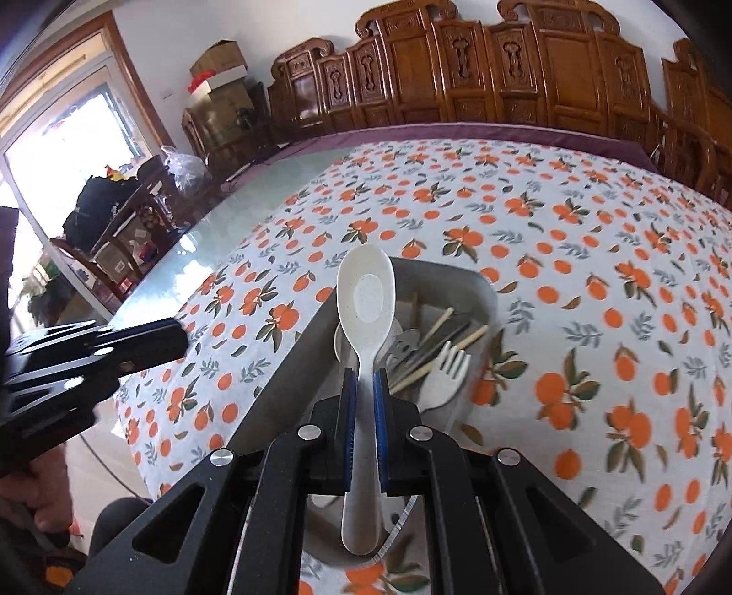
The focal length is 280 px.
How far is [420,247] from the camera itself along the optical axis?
1.026 feet

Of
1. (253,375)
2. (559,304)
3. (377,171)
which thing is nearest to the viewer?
(559,304)

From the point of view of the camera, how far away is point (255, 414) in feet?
0.575

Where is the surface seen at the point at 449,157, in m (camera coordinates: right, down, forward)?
(0.160, -0.287, 0.463)

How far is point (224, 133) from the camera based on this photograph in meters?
1.416

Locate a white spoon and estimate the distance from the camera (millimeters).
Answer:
[366,302], 151 millimeters

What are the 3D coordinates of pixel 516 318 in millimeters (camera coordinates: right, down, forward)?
(130, 8, 217)

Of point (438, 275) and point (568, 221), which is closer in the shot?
point (438, 275)

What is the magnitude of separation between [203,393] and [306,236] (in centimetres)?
26.4

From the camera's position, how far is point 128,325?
1.506 ft

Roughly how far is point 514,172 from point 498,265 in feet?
0.773

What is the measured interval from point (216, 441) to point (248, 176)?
4.507 feet

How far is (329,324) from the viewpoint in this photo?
22.5 centimetres

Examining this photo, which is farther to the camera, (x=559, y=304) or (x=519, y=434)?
(x=559, y=304)

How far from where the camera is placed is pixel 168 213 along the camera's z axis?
1.211m

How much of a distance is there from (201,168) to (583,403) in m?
2.031

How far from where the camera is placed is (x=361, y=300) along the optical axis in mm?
152

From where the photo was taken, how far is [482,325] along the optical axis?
219mm

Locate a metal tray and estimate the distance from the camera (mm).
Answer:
(284, 389), 196 mm
